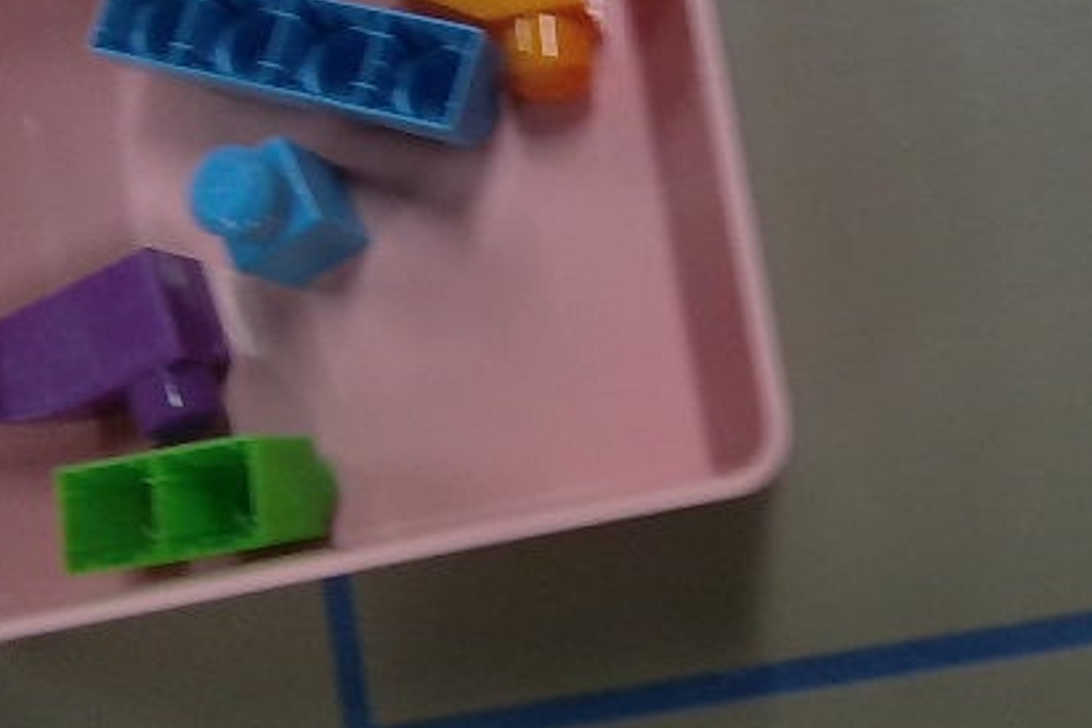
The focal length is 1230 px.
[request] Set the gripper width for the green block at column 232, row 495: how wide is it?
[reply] 3.3 cm.
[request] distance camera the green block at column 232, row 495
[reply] 37.3 cm.
